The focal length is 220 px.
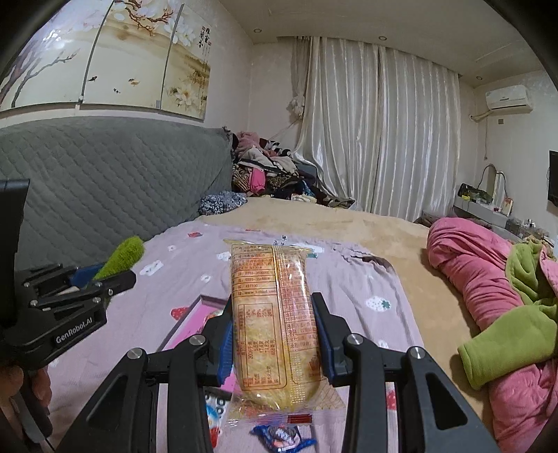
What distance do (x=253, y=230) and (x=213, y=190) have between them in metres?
0.655

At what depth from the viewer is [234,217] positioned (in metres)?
1.229

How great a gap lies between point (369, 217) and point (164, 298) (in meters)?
1.353

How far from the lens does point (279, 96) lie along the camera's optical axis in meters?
2.317

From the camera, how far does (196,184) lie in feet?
4.182

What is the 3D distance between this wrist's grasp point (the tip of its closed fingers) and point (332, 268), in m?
0.613

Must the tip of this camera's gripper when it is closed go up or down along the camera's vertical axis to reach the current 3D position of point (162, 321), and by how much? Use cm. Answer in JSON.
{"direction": "down", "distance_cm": 15.3}

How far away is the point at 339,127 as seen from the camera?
223.6 centimetres

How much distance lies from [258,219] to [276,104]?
2018 mm

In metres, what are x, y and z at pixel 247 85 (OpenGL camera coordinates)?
(-0.396, 2.113, -2.275)

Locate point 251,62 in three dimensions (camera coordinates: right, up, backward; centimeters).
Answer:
(-34.9, 251.4, -216.7)

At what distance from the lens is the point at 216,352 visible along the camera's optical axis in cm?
7.3

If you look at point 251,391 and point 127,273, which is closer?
point 251,391

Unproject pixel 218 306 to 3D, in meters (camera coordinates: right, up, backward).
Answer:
(-0.149, -0.158, -0.512)

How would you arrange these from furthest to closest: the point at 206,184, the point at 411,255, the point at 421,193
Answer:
the point at 421,193
the point at 206,184
the point at 411,255

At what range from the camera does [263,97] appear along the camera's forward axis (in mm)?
2354

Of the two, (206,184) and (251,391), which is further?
(206,184)

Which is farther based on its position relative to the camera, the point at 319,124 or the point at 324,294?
the point at 319,124

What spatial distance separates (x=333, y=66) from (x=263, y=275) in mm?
2956

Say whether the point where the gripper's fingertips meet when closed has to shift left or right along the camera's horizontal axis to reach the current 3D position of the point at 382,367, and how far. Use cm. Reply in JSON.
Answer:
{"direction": "right", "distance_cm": 3.5}

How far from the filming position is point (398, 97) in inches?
74.45

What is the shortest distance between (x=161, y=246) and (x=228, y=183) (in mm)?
1081

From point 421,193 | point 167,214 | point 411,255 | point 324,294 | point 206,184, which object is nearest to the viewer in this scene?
point 324,294

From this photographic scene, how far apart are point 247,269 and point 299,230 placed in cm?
99.2

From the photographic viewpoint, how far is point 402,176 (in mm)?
2294

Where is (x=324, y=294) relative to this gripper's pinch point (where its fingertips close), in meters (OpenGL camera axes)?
(0.131, -0.106, -0.444)

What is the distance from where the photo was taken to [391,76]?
5.880ft
